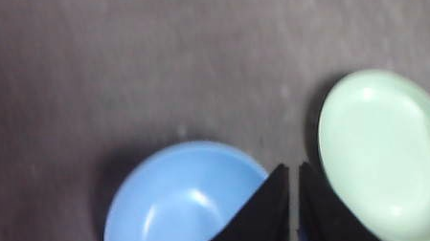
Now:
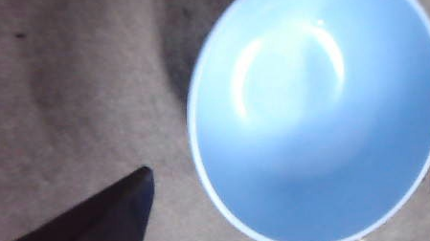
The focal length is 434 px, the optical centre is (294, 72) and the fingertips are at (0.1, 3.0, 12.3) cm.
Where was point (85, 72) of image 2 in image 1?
out of view
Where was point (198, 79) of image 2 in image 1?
[108, 237]
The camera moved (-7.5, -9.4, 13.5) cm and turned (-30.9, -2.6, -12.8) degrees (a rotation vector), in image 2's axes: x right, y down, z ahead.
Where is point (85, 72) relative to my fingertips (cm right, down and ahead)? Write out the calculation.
In image 1: out of view, so can't triangulate
Depth by eye ≈ 20.8 cm
Right of the camera = (x − centre x) × depth ÷ focal length = (85 − 294) × 20.8 ÷ 434 = -10.0 cm
Down from the camera = (y − centre y) × depth ÷ focal length = (72 − 72) × 20.8 ÷ 434 = 0.0 cm
Offset = (right, down, depth) − fingertips = (-10.0, 0.0, 20.8) − (0.1, 3.0, 12.3) = (-10.1, -3.0, 8.5) cm
Between the fingers? no
